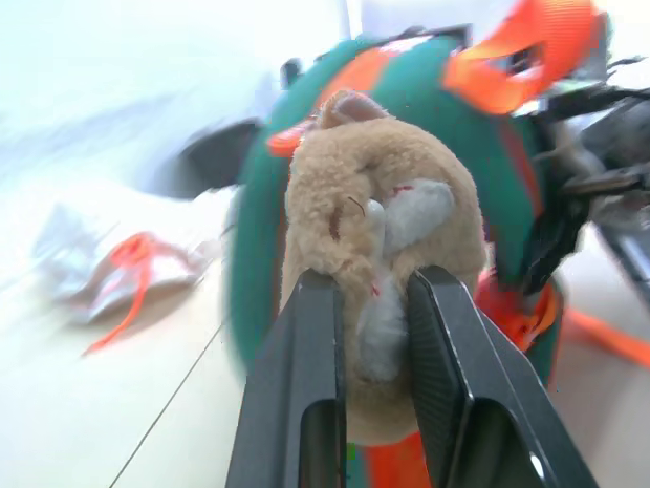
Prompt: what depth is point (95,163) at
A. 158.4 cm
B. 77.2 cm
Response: B.

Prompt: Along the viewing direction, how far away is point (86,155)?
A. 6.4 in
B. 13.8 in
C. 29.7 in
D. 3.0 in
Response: C.

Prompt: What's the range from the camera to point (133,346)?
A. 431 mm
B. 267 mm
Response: A.

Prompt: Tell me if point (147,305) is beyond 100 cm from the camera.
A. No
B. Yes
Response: A.

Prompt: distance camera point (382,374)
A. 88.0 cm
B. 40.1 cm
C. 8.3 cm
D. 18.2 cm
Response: C.

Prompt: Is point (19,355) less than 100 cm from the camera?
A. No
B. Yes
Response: B.

